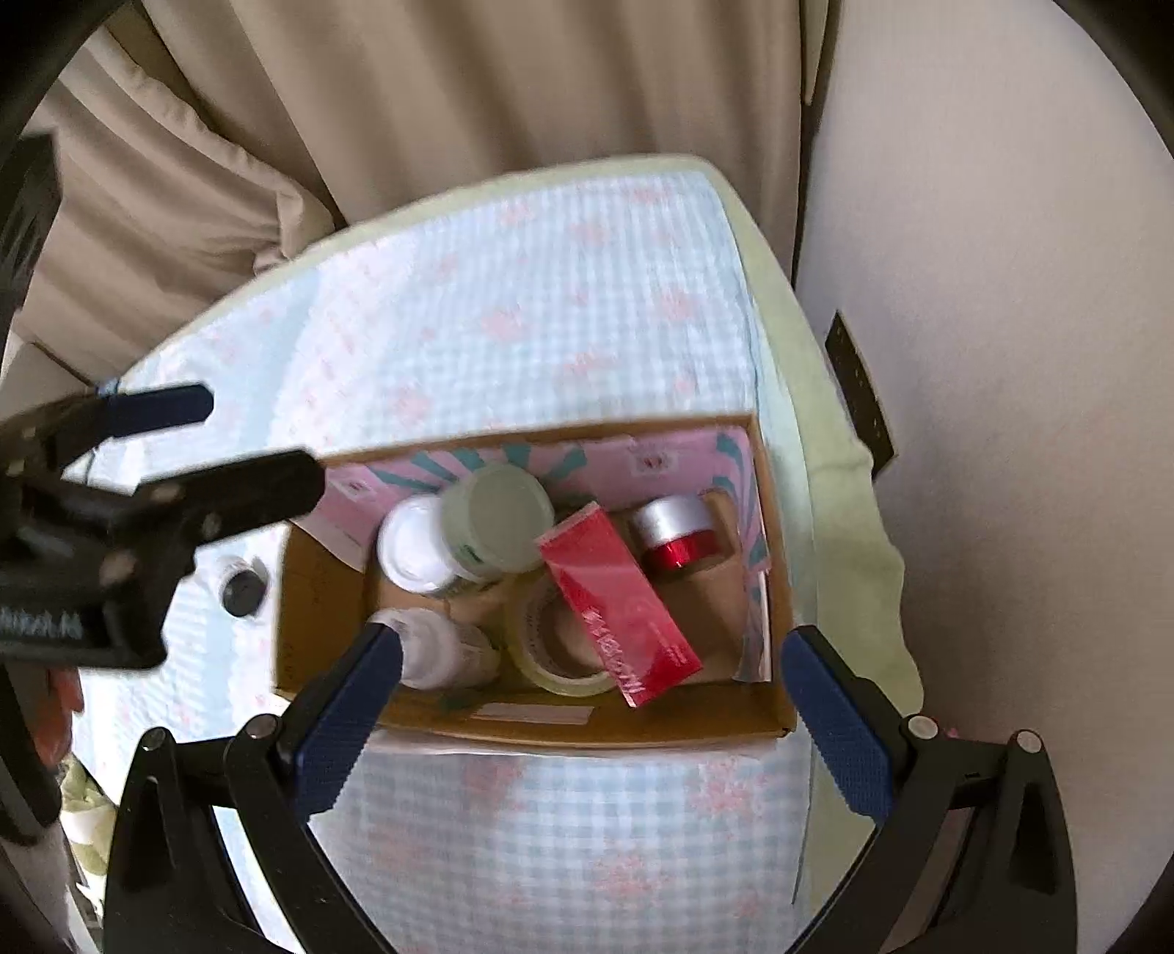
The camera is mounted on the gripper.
Report the longest visible dimension of the red carton at <646, 654>.
[A] 9.2 centimetres
[B] 16.3 centimetres
A

Could you tell me the width of the red carton at <646, 654>?
[A] 7.2 centimetres
[B] 3.5 centimetres
[C] 1.7 centimetres
[D] 14.8 centimetres
B

Which one is more in the foreground, the cardboard box at <328, 597> or the red carton at <646, 654>?
[A] the cardboard box
[B] the red carton
B

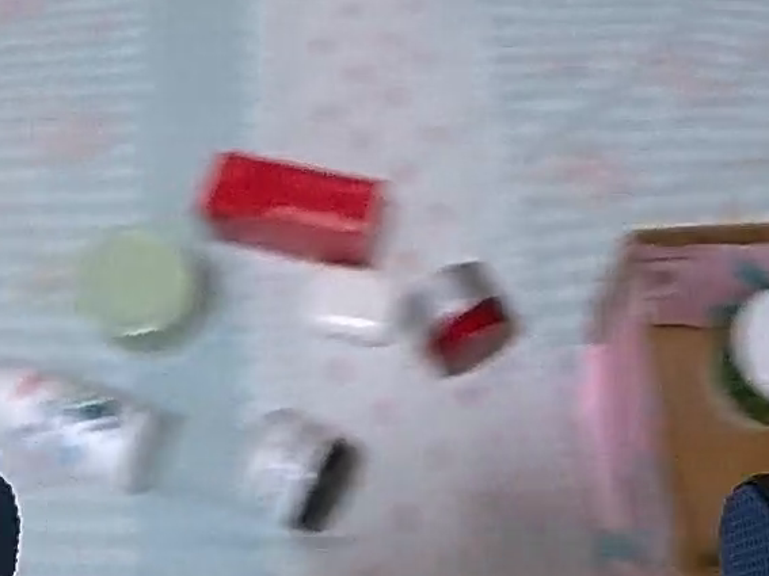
Report the longest visible dimension of the red box at <285, 208>.
[A] 10.4 centimetres
[B] 20.9 centimetres
[C] 29.6 centimetres
[D] 14.7 centimetres
A

Could you tell me the width of the red box at <285, 208>?
[A] 5.4 centimetres
[B] 9.5 centimetres
[C] 16.7 centimetres
A

